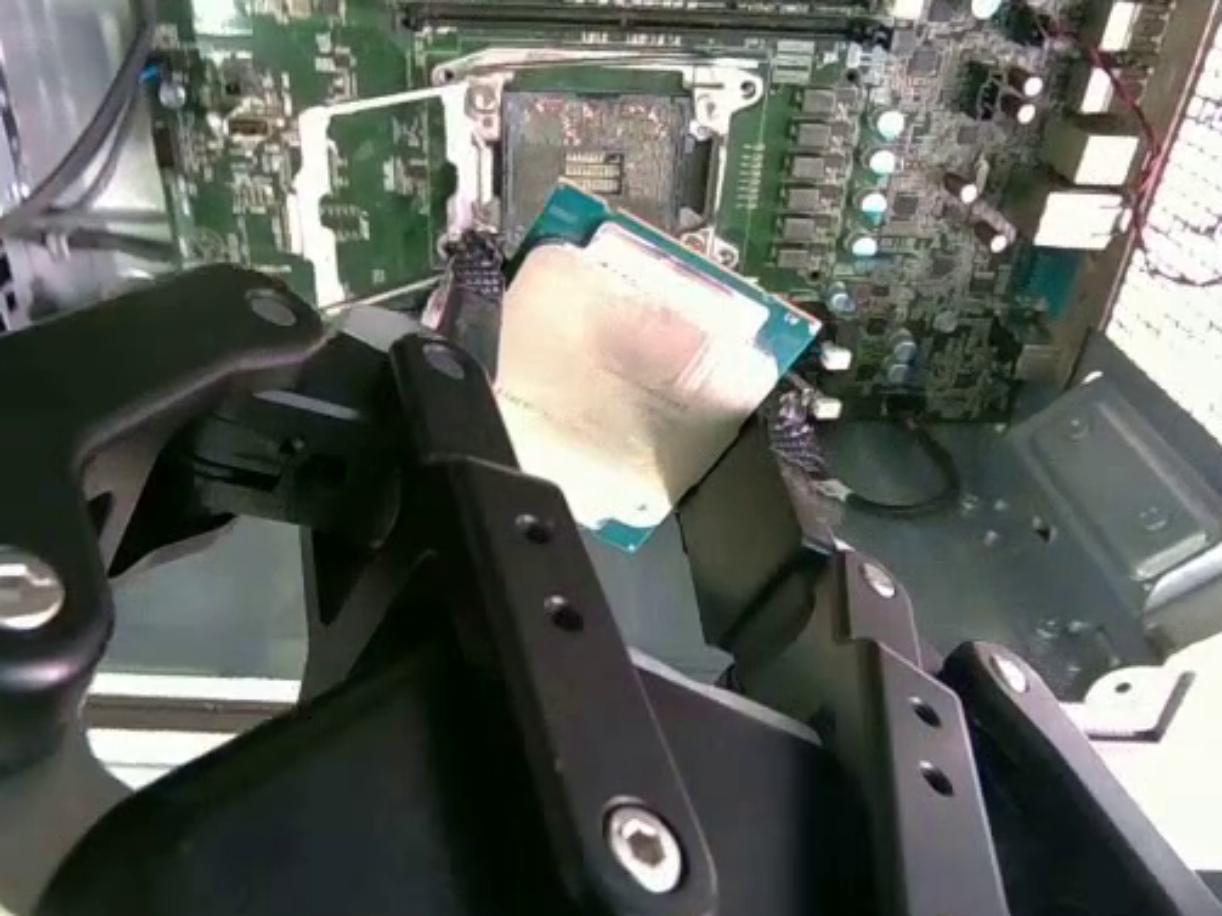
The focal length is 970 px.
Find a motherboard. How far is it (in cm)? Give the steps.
Pixel: (817, 69)
Opposite edges: (156, 142), (1138, 142)
Apparent span = 1138 - 156 = 982 px
Actual span ≈ 30.1 cm
Depth = focal length * actual span / apparent span = 970 * 30.1 / 982 = 29.7 cm
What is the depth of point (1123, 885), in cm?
8.7
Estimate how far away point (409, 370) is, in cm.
10.6
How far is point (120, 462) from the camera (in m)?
0.082
